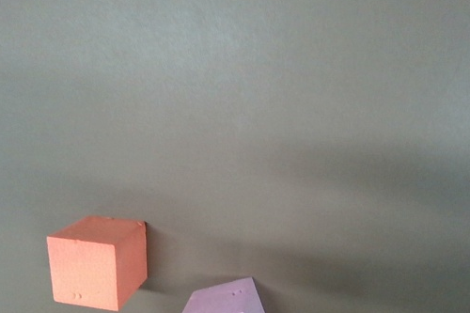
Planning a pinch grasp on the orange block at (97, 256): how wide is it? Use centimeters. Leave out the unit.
8.2
